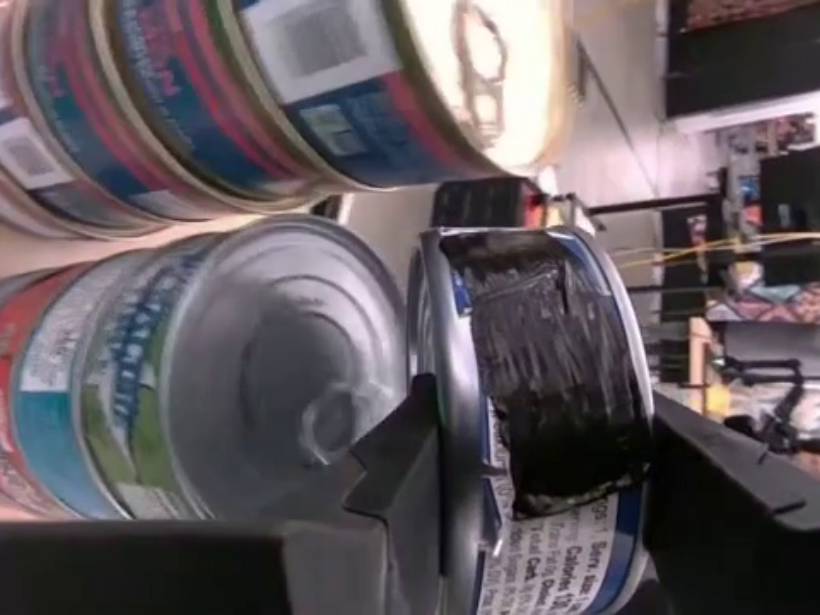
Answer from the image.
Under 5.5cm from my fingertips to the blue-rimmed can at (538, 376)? Yes
